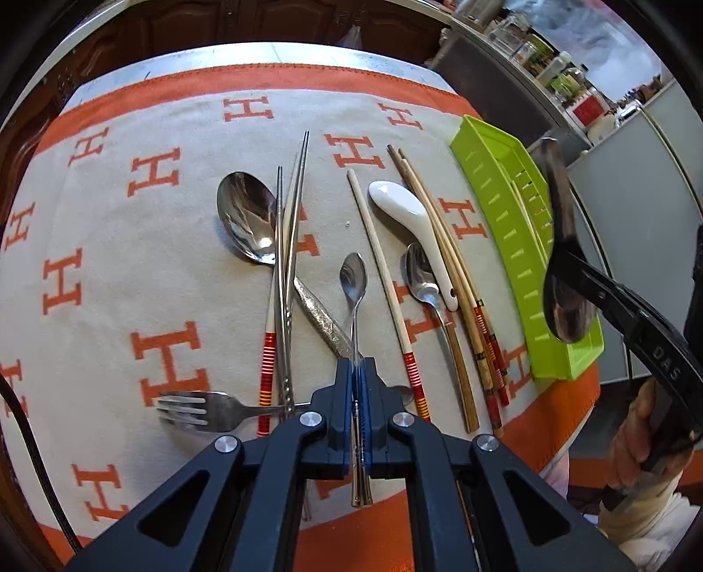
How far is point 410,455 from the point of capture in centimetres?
6.9

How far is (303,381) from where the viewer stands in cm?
15.4

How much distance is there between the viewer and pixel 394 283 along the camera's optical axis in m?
0.194

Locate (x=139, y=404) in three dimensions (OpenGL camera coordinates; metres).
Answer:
(-0.125, -0.063, -0.116)

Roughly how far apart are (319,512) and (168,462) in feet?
0.321

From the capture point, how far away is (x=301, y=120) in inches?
8.55

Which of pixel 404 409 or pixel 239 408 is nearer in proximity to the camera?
pixel 404 409

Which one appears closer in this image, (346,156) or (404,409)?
(404,409)

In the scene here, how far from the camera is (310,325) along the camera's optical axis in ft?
0.543

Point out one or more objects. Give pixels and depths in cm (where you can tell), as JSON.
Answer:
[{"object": "green tray", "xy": [505, 229], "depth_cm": 23.2}, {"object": "orange-and-beige cloth", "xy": [110, 264]}, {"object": "small steel teaspoon", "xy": [354, 276], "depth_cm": 16.8}, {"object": "fork", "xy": [198, 412], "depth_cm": 12.3}, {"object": "big spoon", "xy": [246, 220], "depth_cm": 15.4}, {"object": "white ceramic spoon", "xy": [404, 207], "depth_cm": 19.5}]

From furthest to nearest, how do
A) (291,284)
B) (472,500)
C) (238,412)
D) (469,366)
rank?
(469,366), (291,284), (238,412), (472,500)

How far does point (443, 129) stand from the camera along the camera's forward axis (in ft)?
0.958

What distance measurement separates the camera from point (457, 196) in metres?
0.251

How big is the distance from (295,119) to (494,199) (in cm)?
21.6

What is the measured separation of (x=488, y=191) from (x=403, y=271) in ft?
0.486

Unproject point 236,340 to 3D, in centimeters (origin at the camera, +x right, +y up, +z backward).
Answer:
(-6.7, -2.5, -14.9)

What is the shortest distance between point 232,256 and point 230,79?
23.8cm

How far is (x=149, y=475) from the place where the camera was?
0.103 meters
